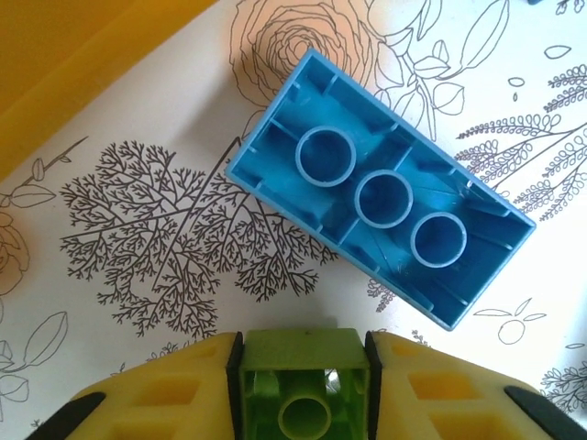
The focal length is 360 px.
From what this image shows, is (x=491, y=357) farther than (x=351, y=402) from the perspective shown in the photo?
Yes

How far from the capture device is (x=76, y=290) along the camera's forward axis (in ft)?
0.336

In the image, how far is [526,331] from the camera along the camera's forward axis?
0.359ft

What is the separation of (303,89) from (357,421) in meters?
0.082

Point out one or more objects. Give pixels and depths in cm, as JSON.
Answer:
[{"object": "lime green brick", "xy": [303, 385], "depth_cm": 8.6}, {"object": "upturned blue brick", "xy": [381, 197], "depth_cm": 8.9}]

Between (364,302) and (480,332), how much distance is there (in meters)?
0.038

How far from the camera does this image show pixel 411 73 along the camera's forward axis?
0.096 metres

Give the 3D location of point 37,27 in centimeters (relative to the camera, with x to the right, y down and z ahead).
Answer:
(-6.6, -4.9, 9.0)

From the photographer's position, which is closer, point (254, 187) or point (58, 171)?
point (254, 187)

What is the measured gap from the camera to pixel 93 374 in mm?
107

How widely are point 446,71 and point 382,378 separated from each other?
0.080 meters

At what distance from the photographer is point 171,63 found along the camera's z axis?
94mm

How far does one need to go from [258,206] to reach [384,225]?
0.122 ft

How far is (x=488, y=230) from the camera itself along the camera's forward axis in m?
0.087

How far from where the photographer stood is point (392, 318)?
0.352 ft

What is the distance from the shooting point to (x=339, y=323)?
0.107m

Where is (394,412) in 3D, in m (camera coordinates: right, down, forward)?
(0.018, 0.035, 0.066)
